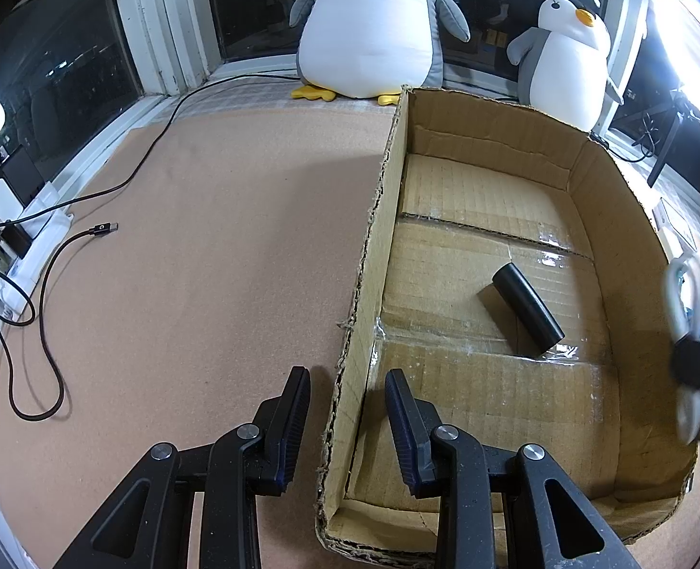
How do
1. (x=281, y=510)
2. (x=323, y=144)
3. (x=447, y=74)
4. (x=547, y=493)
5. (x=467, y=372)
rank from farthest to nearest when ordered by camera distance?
1. (x=447, y=74)
2. (x=323, y=144)
3. (x=467, y=372)
4. (x=281, y=510)
5. (x=547, y=493)

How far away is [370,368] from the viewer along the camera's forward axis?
130 mm

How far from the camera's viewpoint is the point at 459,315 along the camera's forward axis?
0.147 metres

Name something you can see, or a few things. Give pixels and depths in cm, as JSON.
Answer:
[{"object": "cork mat", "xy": [201, 235], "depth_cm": 18.7}, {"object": "black cylinder", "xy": [528, 309], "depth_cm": 13.4}]

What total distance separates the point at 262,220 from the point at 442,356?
0.465 feet

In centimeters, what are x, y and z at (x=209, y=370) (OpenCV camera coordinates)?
(-7.3, 4.4, 13.7)

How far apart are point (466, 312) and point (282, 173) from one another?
6.69 inches

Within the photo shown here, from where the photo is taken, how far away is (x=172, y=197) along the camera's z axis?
0.700 ft

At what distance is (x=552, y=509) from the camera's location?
0.147 ft

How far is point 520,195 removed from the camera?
0.648 feet

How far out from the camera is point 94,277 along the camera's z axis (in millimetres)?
172

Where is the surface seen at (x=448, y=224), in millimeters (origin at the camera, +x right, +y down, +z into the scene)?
(63, -39, 180)

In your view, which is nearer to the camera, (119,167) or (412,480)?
(412,480)

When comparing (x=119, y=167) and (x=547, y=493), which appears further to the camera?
(x=119, y=167)

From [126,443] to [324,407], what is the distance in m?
0.119

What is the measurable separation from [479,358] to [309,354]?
0.279 ft

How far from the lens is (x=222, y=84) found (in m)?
0.380

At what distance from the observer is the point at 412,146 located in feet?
0.723
